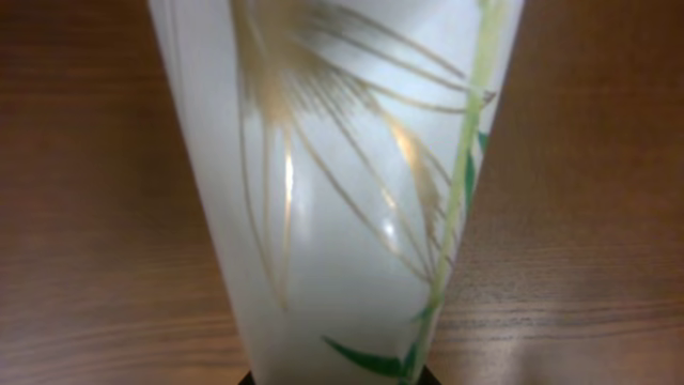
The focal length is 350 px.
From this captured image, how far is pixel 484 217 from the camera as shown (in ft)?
0.778

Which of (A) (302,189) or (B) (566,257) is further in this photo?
(B) (566,257)

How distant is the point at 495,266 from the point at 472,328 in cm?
4.7

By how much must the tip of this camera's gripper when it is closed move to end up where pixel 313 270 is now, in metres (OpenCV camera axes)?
(-0.017, 0.015, 0.127)

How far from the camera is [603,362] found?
0.859 feet

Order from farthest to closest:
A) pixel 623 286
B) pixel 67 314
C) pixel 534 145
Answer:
1. pixel 623 286
2. pixel 534 145
3. pixel 67 314

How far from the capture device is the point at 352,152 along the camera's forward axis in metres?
0.217

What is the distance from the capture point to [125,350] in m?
0.210

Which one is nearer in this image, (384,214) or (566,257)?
(384,214)

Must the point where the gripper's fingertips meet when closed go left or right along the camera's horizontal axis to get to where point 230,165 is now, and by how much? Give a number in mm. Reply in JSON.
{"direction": "left", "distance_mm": 66}

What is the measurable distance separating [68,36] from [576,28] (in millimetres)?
316

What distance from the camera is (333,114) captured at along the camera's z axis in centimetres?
21.3

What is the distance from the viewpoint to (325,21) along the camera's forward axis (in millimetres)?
208

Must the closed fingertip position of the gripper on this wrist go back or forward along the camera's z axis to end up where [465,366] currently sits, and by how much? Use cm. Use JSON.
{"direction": "back", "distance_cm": 3.0}

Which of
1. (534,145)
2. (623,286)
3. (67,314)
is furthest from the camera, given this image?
(623,286)

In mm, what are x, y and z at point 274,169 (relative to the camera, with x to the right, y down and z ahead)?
(-41, -14, 211)

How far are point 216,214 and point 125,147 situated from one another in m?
0.064

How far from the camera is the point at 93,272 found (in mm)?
204

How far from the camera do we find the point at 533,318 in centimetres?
25.0

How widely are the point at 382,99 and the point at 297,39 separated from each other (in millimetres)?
63

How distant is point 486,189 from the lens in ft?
0.773

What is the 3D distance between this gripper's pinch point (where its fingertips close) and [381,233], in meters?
0.133

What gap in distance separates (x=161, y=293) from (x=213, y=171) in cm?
8.1

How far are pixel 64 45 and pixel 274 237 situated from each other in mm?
159

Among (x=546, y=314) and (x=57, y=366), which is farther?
(x=546, y=314)

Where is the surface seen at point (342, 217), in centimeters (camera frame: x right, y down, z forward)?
(0.0, 1.5, 22.1)

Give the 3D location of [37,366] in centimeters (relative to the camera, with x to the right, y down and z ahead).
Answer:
(-18.1, 10.3, 20.4)
